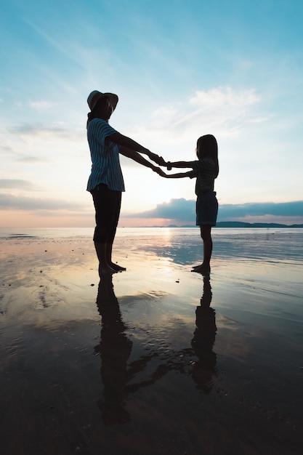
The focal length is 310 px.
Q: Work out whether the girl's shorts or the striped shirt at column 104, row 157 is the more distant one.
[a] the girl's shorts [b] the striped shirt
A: a
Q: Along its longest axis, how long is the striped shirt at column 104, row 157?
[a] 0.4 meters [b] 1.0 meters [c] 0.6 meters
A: c
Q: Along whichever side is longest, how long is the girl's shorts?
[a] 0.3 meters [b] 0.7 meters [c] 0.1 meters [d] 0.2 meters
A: a
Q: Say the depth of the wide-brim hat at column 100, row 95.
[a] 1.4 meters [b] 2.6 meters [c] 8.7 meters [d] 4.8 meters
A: b
